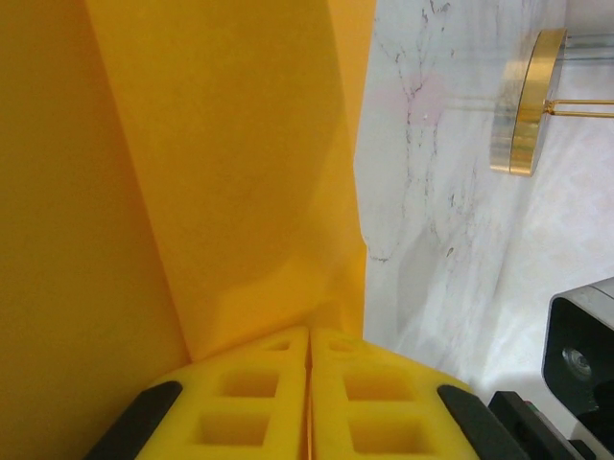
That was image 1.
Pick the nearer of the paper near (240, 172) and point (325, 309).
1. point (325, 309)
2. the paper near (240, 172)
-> 2. the paper near (240, 172)
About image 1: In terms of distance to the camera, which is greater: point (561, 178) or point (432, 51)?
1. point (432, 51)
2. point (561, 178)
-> 2. point (561, 178)
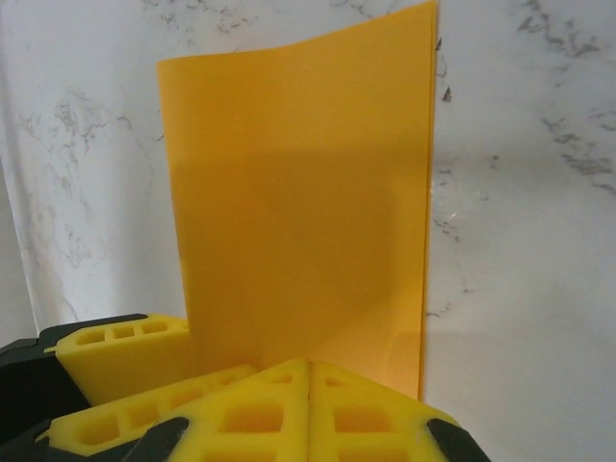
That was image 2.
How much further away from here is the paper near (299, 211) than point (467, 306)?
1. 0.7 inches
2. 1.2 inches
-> 2. 1.2 inches
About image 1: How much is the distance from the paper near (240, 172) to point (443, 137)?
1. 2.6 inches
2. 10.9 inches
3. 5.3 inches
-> 3. 5.3 inches
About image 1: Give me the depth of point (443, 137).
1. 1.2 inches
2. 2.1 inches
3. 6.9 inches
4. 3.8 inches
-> 3. 6.9 inches
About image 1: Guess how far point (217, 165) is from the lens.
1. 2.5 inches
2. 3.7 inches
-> 1. 2.5 inches
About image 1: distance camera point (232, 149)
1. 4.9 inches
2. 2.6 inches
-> 2. 2.6 inches
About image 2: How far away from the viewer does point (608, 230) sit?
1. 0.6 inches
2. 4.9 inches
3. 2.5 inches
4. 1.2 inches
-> 3. 2.5 inches
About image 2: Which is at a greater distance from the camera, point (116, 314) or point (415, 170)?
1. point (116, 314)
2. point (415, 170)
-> 1. point (116, 314)
